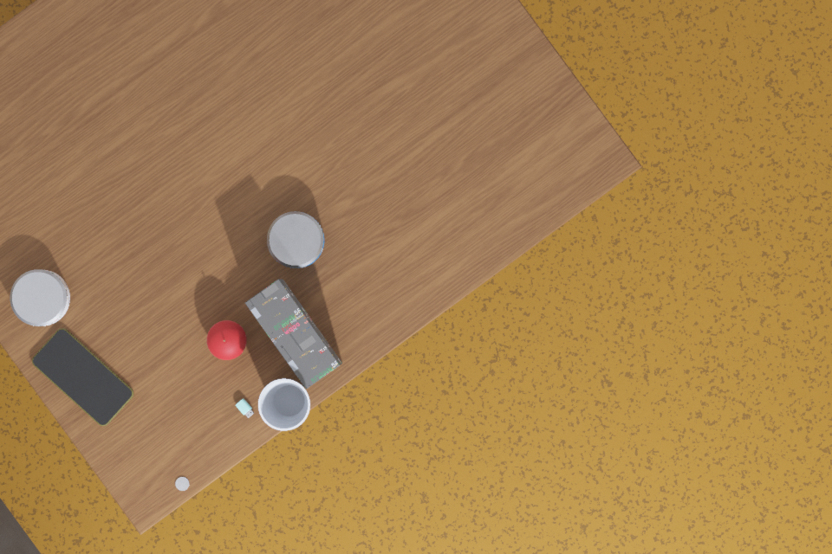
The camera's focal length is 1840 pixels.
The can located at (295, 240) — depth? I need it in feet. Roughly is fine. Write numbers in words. Nine feet
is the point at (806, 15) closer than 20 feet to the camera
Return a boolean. True
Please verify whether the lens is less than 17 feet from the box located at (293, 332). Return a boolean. True
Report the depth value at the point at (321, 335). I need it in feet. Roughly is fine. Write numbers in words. Nine feet
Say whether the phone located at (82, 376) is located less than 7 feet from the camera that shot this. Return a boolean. False
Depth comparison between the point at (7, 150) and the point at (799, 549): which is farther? The point at (799, 549)
